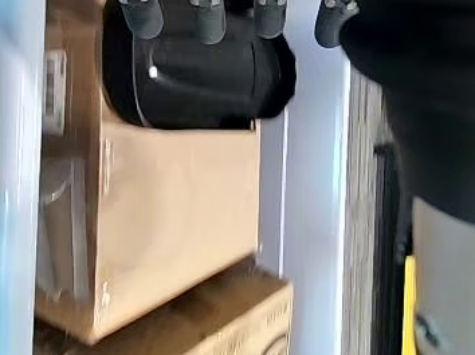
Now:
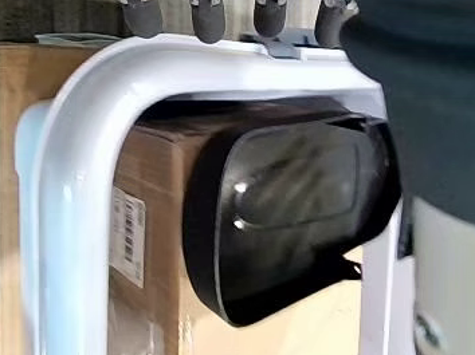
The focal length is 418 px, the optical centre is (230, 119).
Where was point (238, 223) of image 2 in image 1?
[152, 70]
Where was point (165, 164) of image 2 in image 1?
[88, 9]
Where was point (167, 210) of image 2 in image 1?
[89, 51]
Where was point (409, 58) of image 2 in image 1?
on the gripper
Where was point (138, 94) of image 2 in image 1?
out of view
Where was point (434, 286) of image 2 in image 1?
on the gripper
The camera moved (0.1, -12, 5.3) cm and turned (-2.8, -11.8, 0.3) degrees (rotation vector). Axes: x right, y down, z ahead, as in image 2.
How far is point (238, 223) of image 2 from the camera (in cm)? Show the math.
Same point in image 1: (152, 70)
Lens distortion: small
Without the rotation = (152, 70) rotated by (2.8, 11.8, -0.3) degrees = (238, 50)
Shift in y = 50 - 223 = -173 px
Pixels from centre = 50 - 119 = -69 px
Depth = (focal length * move down - pixels from centre * move ahead) / shift = (418 * (-12) - (-69) * 5.3) / (-173) = (-5016 - (-365.7)) / (-173) = -4650.3 / (-173) = 26.9 cm
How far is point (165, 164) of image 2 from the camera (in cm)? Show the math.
Same point in image 1: (88, 9)
Lens distortion: small
Without the rotation = (88, 9) rotated by (2.8, 11.8, -0.3) degrees = (177, -7)
Shift in y = -7 - 164 = -171 px
Pixels from centre = -7 - 119 = -126 px
Depth = (focal length * move down - pixels from centre * move ahead) / shift = (418 * (-12) - (-126) * 5.3) / (-171) = (-5016 - (-667.8)) / (-171) = -4348.2 / (-171) = 25.4 cm
